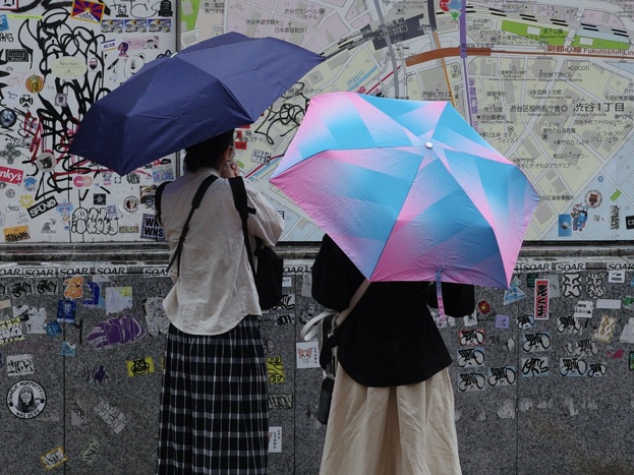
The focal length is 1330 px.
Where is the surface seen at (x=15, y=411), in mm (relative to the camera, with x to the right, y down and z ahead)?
(-1396, 807, 6114)

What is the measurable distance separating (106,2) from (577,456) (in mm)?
3220

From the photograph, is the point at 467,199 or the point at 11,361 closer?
the point at 467,199

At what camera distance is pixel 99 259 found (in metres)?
6.23

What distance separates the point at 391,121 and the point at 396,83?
170cm

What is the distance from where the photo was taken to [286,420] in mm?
6397

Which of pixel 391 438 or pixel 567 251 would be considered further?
pixel 567 251

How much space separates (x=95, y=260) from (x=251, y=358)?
112cm

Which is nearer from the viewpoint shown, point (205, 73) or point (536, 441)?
point (205, 73)

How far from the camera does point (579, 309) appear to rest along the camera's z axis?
670cm

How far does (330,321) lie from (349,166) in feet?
2.89

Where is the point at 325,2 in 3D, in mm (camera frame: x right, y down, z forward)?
(39, -1151, 6561)

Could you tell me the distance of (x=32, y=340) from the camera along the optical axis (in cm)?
613

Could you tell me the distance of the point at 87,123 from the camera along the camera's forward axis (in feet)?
17.6

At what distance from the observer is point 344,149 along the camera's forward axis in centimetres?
485

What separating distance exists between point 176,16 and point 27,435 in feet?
6.94

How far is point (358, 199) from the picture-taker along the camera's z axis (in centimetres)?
474

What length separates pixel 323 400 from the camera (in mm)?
5549

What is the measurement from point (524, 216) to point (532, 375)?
6.24 ft

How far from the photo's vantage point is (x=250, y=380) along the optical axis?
18.0 feet

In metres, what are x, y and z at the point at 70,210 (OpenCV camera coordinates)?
(-1.18, -0.13, 6.36)
